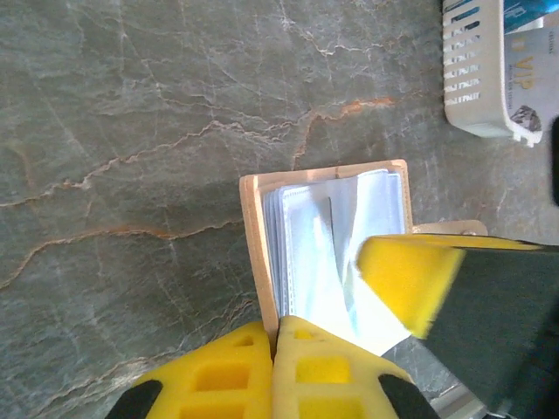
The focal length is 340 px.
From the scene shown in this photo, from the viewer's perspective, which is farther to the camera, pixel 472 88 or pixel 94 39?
pixel 472 88

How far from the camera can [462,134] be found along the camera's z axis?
0.899ft

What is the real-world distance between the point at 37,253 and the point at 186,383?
5.7 cm

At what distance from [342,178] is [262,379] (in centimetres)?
11.3

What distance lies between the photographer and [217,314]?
0.124m

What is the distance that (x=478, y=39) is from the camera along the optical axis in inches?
8.82

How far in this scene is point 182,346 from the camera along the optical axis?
0.115 m

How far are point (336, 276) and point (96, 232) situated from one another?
0.095 m

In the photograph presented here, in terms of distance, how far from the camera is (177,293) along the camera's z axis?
0.376ft

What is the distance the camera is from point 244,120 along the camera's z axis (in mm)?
134

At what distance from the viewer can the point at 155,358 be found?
109mm

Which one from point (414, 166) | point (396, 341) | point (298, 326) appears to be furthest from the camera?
point (414, 166)

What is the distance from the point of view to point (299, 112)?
153 mm

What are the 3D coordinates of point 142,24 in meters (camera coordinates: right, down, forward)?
(-0.042, -0.059, 0.108)

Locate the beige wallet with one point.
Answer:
[254, 253]

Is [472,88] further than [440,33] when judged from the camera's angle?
No

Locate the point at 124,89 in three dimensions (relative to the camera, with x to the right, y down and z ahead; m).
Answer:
(-0.046, -0.037, 0.104)

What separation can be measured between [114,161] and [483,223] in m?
0.307
